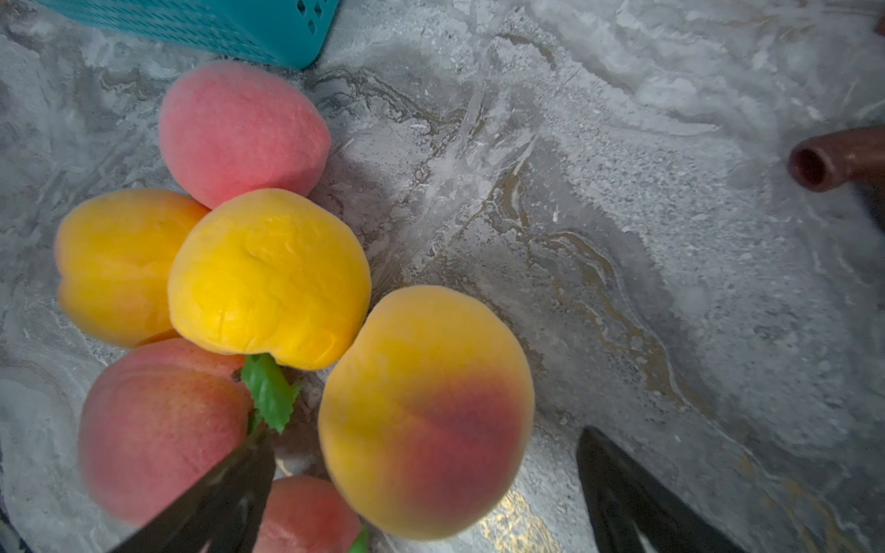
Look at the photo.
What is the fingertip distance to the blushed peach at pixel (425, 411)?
I estimate 1.5 cm.

